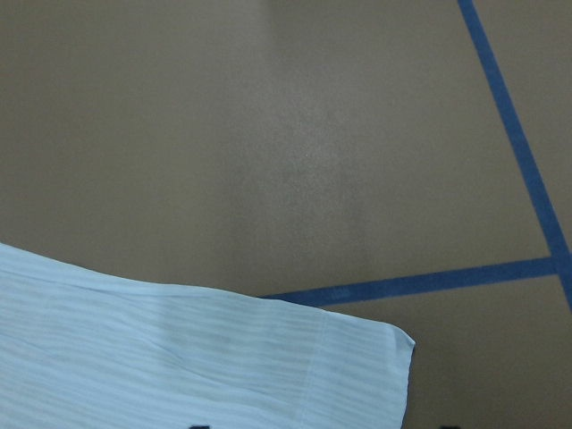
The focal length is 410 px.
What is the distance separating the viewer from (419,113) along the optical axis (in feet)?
0.867

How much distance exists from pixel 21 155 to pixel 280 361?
0.740 feet

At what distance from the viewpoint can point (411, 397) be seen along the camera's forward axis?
20.7cm

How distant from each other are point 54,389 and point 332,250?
0.170 m

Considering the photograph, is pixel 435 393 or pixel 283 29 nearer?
pixel 435 393

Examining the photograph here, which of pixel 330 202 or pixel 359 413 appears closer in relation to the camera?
pixel 359 413

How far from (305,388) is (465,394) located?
79 millimetres

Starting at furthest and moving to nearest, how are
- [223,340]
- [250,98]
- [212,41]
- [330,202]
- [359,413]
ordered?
[212,41]
[250,98]
[330,202]
[223,340]
[359,413]

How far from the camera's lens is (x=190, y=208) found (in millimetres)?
257

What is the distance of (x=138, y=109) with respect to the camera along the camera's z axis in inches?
11.36

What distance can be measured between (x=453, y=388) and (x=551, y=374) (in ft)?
0.160

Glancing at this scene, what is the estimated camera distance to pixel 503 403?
201mm

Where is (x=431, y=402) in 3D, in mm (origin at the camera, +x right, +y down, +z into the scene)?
(72, 94, 205)

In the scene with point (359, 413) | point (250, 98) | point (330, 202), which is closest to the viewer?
point (359, 413)

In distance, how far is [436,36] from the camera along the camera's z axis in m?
0.285

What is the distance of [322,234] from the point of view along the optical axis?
242 mm

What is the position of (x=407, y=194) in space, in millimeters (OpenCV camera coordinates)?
(72, -11, 245)

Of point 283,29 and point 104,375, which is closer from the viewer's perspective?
point 104,375

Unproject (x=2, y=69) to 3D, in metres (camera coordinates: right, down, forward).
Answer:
(-0.220, -0.111, 0.317)

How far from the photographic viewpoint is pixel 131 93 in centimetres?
29.5

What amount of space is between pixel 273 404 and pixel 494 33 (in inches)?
10.78

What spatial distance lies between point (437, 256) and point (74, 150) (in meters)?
0.244

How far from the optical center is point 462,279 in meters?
0.224
